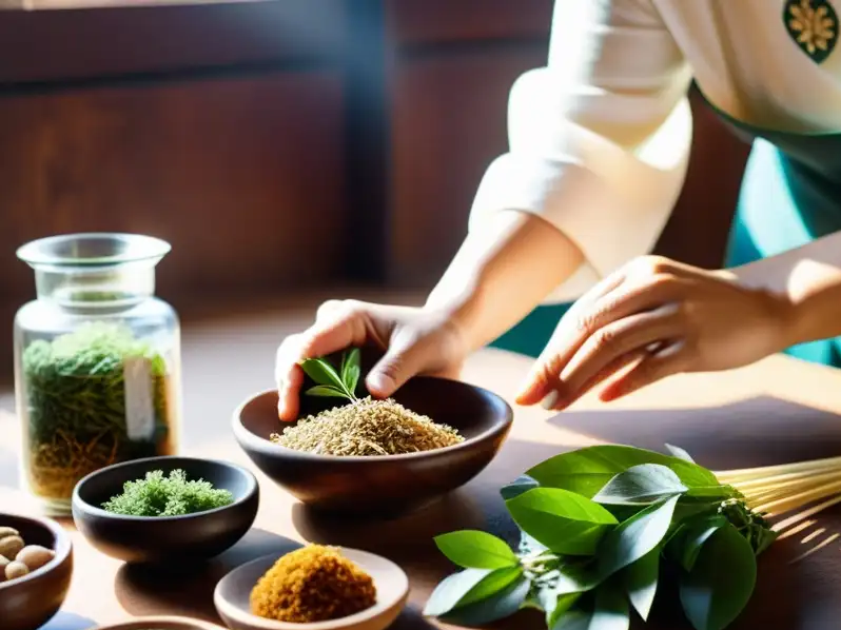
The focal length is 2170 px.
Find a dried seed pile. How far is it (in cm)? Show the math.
Location: (367, 431)
Edges: (270, 437), (455, 431)
Size in the image = √((455 − 270)² + (437 − 431)²) = 185 px
Physical size ≈ 11.5 cm
Distance from the camera = focal length × physical size / size in the image = 2170 × 11.5 / 185 = 134.9 cm
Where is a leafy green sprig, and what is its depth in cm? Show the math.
Location: (609, 548)
Edges: (437, 587), (764, 526)
Size in the image = √((764 − 437)² + (587 − 526)²) = 333 px
Physical size ≈ 18.9 cm
Distance from the camera = focal length × physical size / size in the image = 2170 × 18.9 / 333 = 123.2 cm
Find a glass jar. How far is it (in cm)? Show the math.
Location: (93, 360)
Edges: (70, 511), (105, 233)
Size in the image = √((105 − 70)² + (511 − 233)²) = 280 px
Physical size ≈ 17.5 cm
Distance from the camera = focal length × physical size / size in the image = 2170 × 17.5 / 280 = 135.6 cm
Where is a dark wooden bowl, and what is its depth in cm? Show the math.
Location: (388, 469)
Edges: (256, 465), (504, 437)
Size in the image = √((504 − 256)² + (465 − 437)²) = 250 px
Physical size ≈ 15.2 cm
Distance from the camera = focal length × physical size / size in the image = 2170 × 15.2 / 250 = 131.9 cm
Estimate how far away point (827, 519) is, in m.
1.37
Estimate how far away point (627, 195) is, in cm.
172.0
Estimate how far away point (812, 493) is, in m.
1.39
